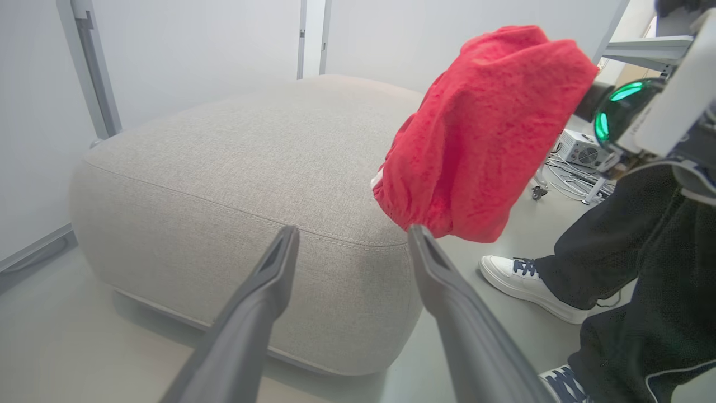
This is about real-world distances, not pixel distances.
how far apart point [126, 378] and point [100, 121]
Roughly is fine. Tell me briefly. Straight line: 544 mm.
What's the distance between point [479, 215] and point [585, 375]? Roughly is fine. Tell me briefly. Approximately 468 mm.
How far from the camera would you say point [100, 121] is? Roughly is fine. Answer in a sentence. I'd estimate 604 mm.
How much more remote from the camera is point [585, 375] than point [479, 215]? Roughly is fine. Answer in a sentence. Point [585, 375] is farther by 238 mm.
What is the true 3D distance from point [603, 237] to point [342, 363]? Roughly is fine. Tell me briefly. Best guess: 544 mm.
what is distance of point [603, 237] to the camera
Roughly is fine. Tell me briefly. Close to 519 mm.
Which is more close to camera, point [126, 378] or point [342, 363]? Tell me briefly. Should be point [342, 363].
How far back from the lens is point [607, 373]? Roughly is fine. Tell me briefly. Approximately 396 mm.
